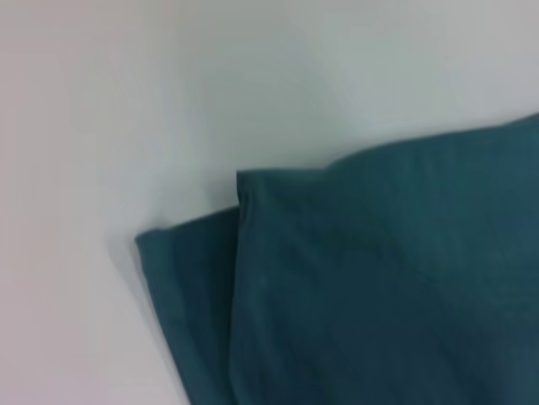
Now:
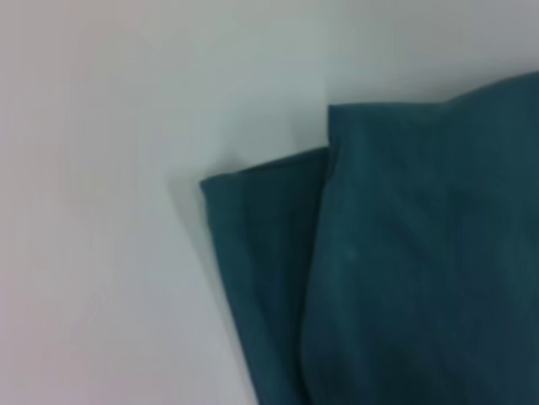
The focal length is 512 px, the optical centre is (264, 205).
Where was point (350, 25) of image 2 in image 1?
[248, 115]
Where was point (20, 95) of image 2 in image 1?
out of view
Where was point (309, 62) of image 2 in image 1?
[218, 143]
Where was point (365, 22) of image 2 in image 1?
[259, 113]
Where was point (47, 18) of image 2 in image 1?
out of view
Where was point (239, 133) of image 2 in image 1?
[165, 198]
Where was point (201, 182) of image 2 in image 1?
[136, 237]
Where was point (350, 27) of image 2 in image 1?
[248, 116]
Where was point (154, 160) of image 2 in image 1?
[93, 222]
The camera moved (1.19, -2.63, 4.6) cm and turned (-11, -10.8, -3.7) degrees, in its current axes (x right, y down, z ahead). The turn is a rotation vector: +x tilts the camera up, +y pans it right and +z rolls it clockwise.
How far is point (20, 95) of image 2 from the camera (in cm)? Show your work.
Same point in image 1: out of view, so can't triangulate
Depth: about 21.3 cm
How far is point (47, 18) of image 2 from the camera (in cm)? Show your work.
Same point in image 1: out of view, so can't triangulate
Depth: about 22.3 cm
